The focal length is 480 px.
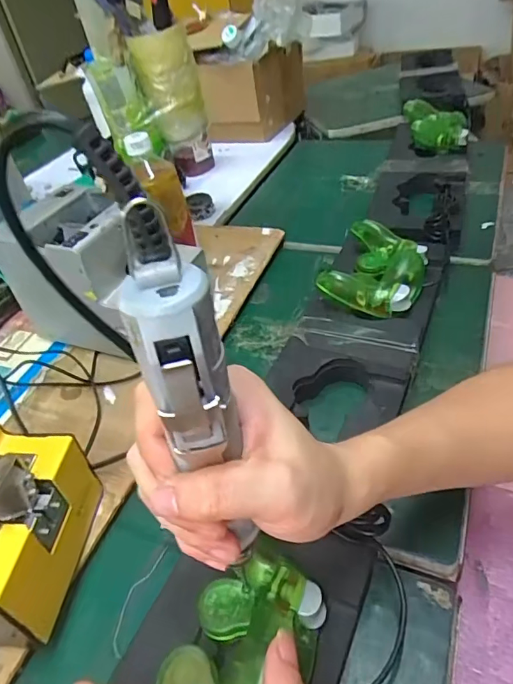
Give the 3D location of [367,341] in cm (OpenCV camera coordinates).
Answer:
(11.4, -0.1, 49.0)

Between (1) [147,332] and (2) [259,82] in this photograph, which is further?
(2) [259,82]

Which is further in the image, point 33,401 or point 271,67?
point 271,67

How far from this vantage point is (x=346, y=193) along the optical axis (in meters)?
0.82

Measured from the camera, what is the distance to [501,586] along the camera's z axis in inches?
16.46

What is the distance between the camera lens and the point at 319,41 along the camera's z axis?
2.40 meters

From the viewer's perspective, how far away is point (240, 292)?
2.028ft

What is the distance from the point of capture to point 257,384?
233mm

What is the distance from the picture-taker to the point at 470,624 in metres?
0.40

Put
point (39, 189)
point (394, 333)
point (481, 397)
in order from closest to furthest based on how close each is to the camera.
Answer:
point (481, 397) → point (394, 333) → point (39, 189)

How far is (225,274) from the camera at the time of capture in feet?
2.13

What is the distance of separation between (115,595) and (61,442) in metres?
0.13

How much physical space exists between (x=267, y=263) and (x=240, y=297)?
0.272 ft

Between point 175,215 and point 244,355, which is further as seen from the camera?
point 175,215

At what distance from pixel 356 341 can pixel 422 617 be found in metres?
0.25

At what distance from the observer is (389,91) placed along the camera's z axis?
122.2cm

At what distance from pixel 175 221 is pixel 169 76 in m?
0.20

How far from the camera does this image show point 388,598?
337 millimetres

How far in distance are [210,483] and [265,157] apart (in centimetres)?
93.3

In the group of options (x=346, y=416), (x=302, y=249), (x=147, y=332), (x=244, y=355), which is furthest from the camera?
(x=302, y=249)

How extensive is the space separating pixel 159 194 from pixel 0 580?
0.43 meters

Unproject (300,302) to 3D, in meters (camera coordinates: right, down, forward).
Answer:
(0.056, -0.051, 0.606)

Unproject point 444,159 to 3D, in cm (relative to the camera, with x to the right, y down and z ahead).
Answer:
(30.2, -29.4, 76.7)
